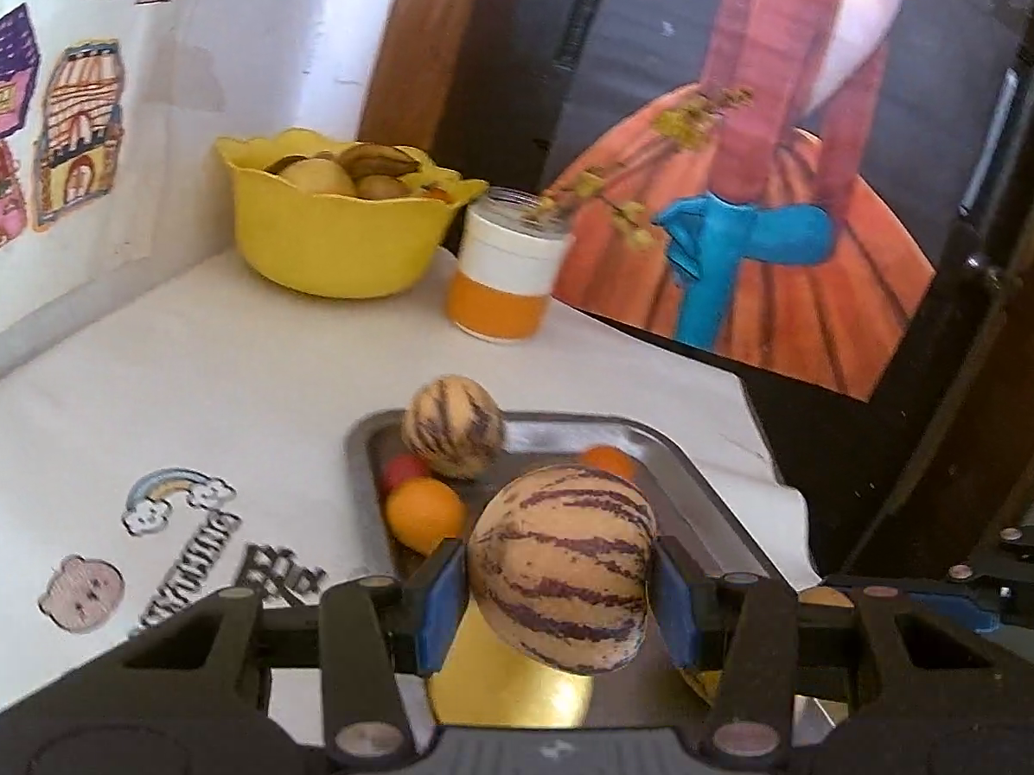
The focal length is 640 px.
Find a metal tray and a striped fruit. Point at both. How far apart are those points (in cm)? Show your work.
Metal tray: at (646, 693), depth: about 24.6 cm
Striped fruit: at (559, 545), depth: about 13.8 cm
Gap in the image plane: about 9.8 cm
Depth gap = 24.6 - 13.8 = 10.8 cm
Distance = sqrt(gap in the image plane^2 + depth gap^2) = sqrt(9.8^2 + 10.8^2) = 14.6 cm
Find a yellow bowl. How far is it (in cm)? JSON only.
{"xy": [315, 244], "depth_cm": 41.5}
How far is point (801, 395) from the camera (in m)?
0.941
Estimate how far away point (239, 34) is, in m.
0.391
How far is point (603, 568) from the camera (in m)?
0.137
